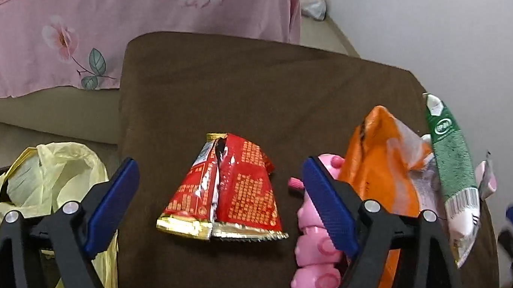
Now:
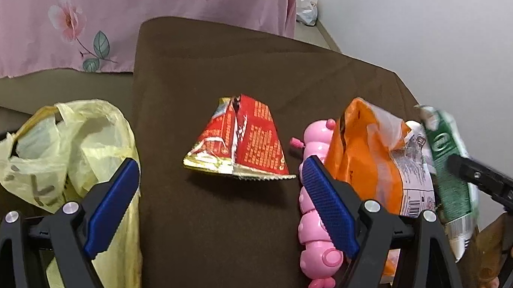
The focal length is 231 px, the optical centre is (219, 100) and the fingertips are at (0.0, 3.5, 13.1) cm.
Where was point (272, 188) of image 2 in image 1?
[260, 249]
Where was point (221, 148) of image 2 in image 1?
[198, 207]
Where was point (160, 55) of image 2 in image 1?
[145, 82]
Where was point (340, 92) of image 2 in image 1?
[351, 107]
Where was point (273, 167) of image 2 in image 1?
[263, 222]
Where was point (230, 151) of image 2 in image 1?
[208, 212]
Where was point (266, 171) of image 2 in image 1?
[254, 228]
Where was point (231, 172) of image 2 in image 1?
[210, 236]
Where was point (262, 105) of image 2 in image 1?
[252, 146]
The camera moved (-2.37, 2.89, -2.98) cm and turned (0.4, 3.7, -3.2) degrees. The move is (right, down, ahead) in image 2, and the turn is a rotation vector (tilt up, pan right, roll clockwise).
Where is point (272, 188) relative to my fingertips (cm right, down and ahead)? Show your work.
In image 1: (260, 249)
Lens distortion: too large to triangulate
Estimated depth ≈ 16.5 cm
Right of the camera ≈ 4.1 cm
Down from the camera ≈ 6.7 cm
Offset = (right, down, depth) − fingertips = (4.1, 6.7, 16.5) − (0.0, 3.5, 13.1) = (4.1, 3.2, 3.4) cm
Between the fingers? no
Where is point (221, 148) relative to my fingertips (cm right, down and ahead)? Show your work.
In image 1: (198, 207)
Lens distortion: too large to triangulate
Estimated depth ≈ 14.7 cm
Right of the camera = (x − centre x) × depth / focal length = (221 − 219) × 14.7 / 231 = 0.1 cm
Down from the camera = (y − centre y) × depth / focal length = (148 − 100) × 14.7 / 231 = 3.1 cm
Offset = (right, down, depth) − fingertips = (0.1, 3.1, 14.7) − (0.0, 3.5, 13.1) = (0.1, -0.4, 1.6) cm
Between the fingers? no
